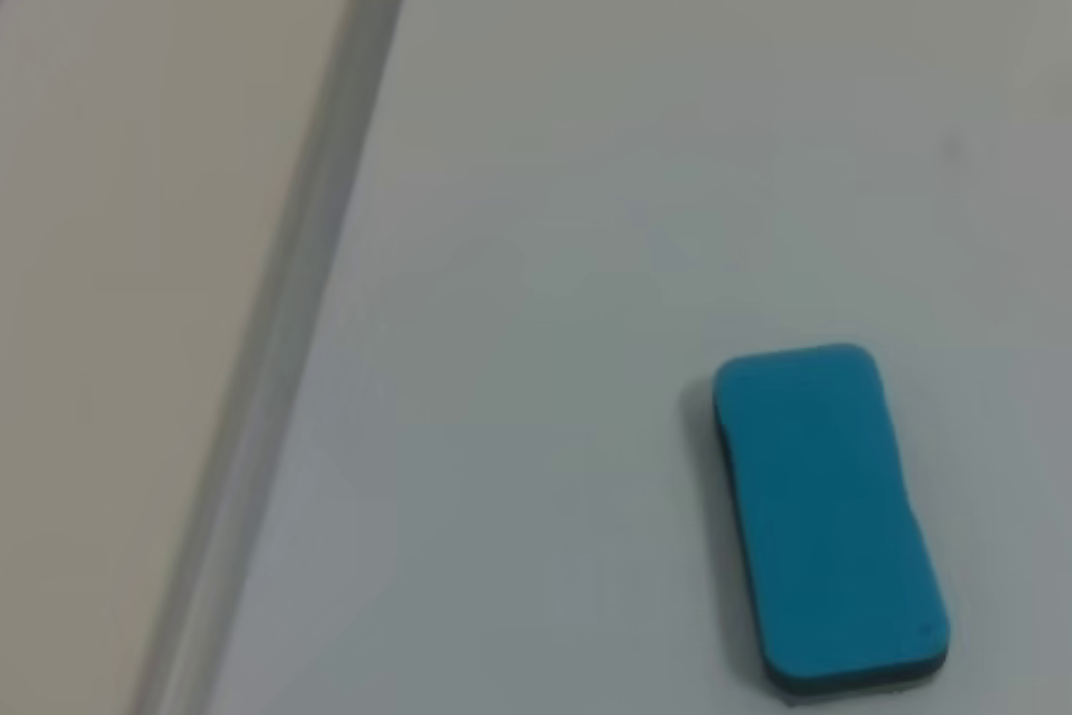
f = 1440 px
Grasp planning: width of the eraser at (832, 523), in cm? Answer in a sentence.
The eraser at (832, 523) measures 4.5 cm across.
